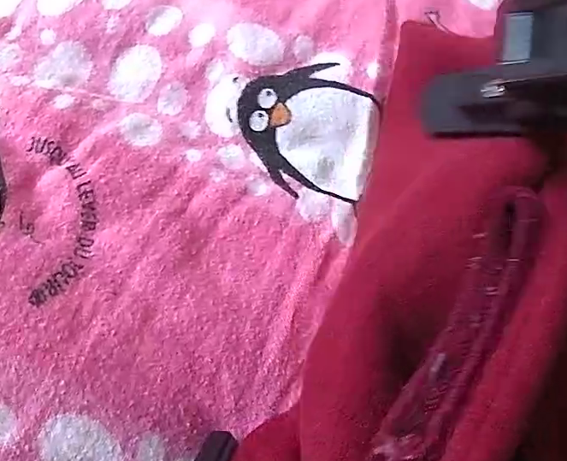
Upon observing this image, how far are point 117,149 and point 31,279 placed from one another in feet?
0.157

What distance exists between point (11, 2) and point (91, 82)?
0.054 m

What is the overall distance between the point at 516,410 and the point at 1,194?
0.422 feet

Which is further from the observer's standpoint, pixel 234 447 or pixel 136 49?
pixel 136 49

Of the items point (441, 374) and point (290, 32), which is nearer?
point (441, 374)

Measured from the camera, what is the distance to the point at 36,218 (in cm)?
12.6

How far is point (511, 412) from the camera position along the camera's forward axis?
8.1 centimetres

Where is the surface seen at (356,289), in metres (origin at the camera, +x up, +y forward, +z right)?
(-0.012, 0.108, 0.015)

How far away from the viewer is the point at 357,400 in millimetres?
95

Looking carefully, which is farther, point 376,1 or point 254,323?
point 376,1

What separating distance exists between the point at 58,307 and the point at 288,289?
62 millimetres

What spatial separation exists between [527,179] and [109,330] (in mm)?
99

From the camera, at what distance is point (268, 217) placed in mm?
153

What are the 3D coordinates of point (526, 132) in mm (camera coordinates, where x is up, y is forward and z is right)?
(22, 102, 50)

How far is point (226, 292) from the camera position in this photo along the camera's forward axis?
5.40 inches

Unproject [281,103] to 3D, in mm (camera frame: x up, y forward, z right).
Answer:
(41, 168, -1)

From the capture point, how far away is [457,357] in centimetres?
9.0

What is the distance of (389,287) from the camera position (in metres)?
0.103

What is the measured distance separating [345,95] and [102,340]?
10.9 centimetres

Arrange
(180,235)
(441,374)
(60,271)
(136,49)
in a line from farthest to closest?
1. (136,49)
2. (180,235)
3. (60,271)
4. (441,374)

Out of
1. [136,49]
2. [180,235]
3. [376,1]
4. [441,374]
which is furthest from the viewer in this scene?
[376,1]

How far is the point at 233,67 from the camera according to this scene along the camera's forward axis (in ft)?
0.550

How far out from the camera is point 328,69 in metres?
0.174
